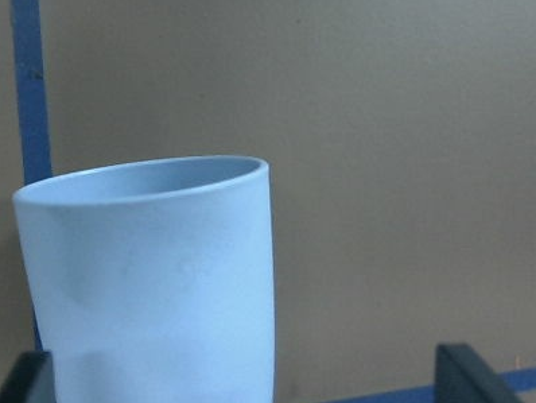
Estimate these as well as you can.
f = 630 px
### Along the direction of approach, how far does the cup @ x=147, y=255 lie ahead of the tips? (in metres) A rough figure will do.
0.01 metres

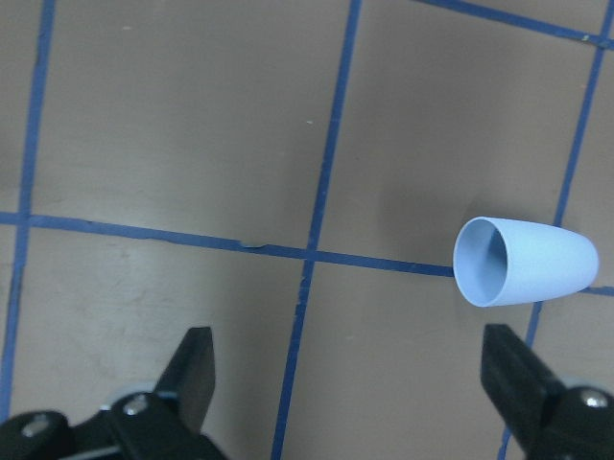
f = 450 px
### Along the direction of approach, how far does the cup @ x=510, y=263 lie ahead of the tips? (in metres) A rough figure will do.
0.19 metres

